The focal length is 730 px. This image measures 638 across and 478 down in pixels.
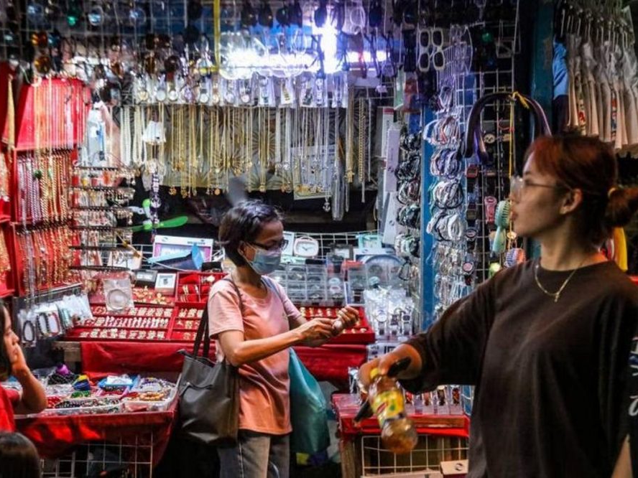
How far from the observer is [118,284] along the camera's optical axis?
4.26 m

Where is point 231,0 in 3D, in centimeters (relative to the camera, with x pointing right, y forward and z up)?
(-40, 330, 108)

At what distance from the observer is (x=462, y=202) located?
3.72m

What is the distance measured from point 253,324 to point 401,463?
1.06 meters

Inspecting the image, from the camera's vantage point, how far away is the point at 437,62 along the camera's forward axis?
3.64 meters

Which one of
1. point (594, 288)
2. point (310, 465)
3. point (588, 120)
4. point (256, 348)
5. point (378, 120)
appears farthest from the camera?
point (378, 120)

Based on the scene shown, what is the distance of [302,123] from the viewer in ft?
20.1

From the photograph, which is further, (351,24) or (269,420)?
(351,24)

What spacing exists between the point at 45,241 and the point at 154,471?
139 cm

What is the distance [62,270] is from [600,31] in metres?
3.06

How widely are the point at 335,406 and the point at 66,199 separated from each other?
1.99 m

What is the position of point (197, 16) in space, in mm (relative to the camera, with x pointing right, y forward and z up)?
(-554, 3330, 1020)

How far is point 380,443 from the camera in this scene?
3.30 m

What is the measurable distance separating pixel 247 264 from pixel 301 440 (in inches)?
31.6

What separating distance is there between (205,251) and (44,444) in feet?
8.70

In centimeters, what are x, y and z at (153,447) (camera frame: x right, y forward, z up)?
(-77, 338, -97)

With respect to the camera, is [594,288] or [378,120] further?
[378,120]

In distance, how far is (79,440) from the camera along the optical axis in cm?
330

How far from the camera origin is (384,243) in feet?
18.6

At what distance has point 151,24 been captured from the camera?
3.44 meters

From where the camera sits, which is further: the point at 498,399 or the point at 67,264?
the point at 67,264

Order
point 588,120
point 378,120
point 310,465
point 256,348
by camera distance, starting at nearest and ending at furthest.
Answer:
point 256,348
point 588,120
point 310,465
point 378,120

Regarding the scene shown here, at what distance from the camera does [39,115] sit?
3862 mm
